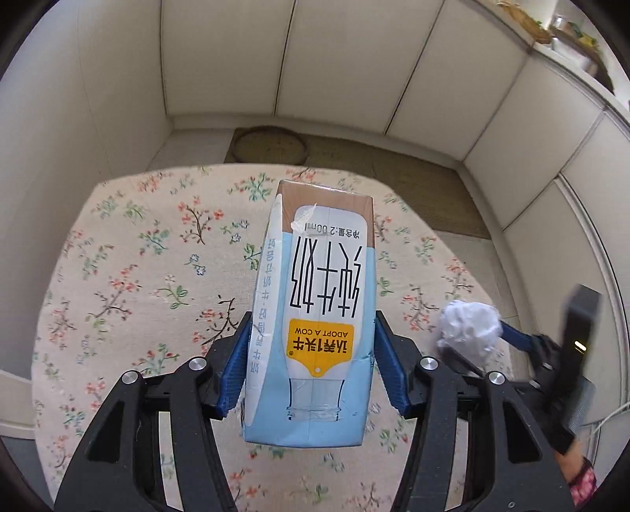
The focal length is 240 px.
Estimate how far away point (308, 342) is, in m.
0.089
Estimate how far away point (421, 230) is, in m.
0.307
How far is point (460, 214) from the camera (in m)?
0.777
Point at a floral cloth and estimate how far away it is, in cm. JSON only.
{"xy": [154, 276], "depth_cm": 19.3}
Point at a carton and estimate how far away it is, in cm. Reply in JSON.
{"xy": [309, 354], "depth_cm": 8.7}
